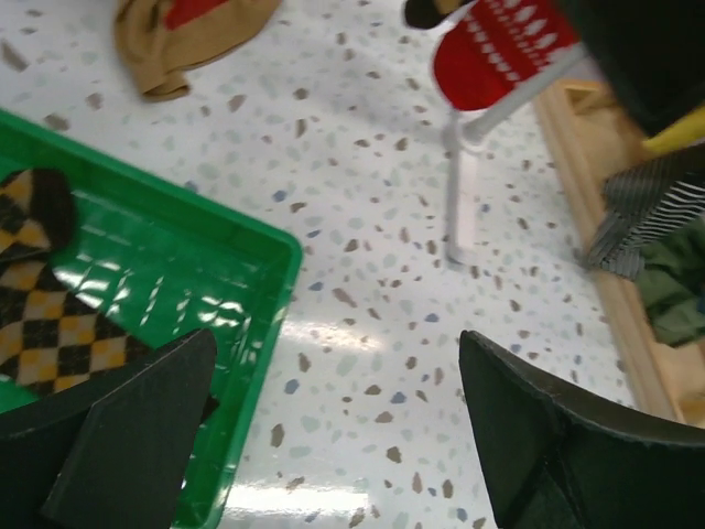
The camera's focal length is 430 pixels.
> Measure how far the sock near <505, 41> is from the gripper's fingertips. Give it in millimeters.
305 millimeters
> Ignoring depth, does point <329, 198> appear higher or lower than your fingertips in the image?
higher
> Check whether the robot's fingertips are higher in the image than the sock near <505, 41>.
no
